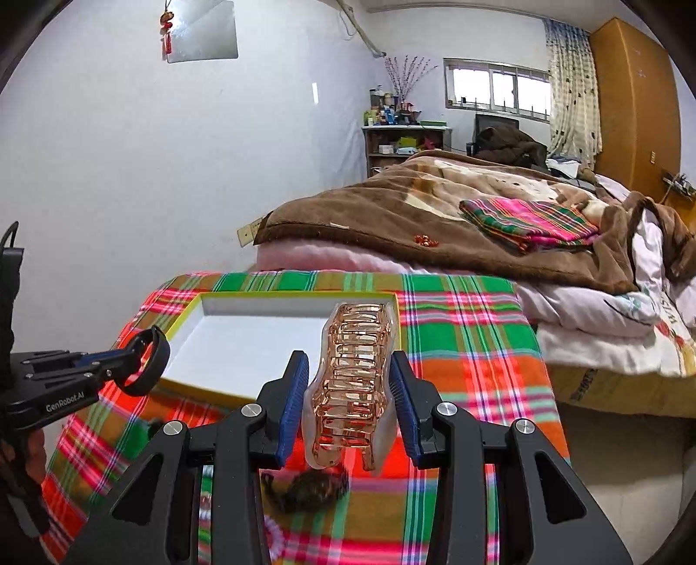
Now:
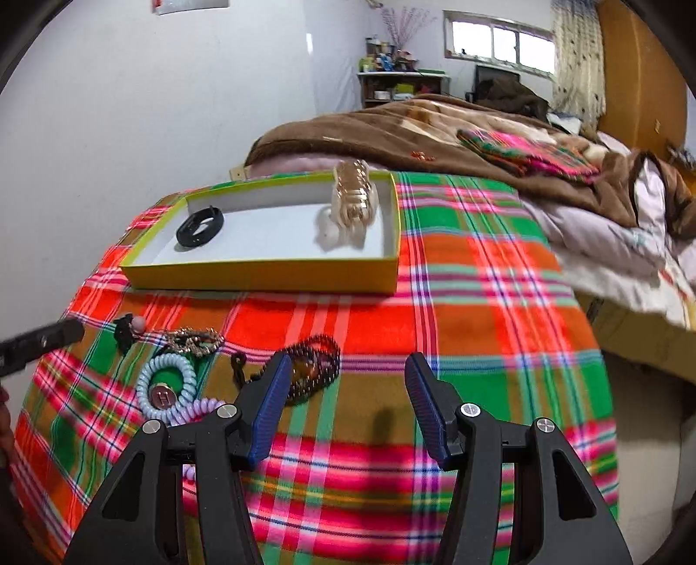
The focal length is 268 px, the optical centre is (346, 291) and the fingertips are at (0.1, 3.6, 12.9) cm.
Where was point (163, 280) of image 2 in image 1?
[190, 391]
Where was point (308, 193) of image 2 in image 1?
[317, 307]
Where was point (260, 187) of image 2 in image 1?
[271, 297]
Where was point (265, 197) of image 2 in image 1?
[277, 306]
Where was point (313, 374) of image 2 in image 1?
[329, 493]
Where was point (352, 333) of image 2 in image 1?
[359, 460]
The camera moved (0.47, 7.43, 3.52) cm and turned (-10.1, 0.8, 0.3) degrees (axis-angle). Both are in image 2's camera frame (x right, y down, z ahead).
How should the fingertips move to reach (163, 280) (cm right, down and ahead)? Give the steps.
Match in image 1: (190, 391)
Lens distortion: too large to triangulate
Estimated depth ≈ 20.8 cm
Right of the camera ≈ -17.1 cm
Down from the camera ≈ -1.1 cm
Offset = (right, down, depth) - fingertips = (-17.1, -1.1, 20.8) - (0.1, 3.6, 12.9) = (-17.2, -4.7, 7.9) cm
Between the fingers? no
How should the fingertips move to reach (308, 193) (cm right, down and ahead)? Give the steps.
Match in image 1: (317, 307)
Lens distortion: too large to triangulate
Estimated depth ≈ 29.3 cm
Right of the camera ≈ -4.3 cm
Down from the camera ≈ -11.3 cm
Offset = (right, down, depth) - fingertips = (-4.3, -11.3, 29.3) - (0.1, 3.6, 12.9) = (-4.4, -14.9, 16.4) cm
Between the fingers? no
